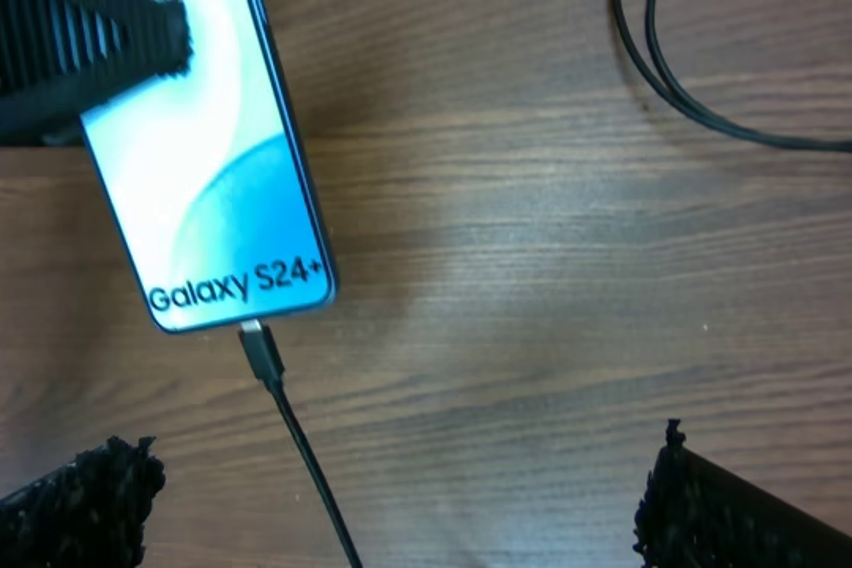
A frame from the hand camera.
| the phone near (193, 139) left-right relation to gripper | left |
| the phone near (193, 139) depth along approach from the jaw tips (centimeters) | 9.7 |
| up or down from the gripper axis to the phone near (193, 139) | up |
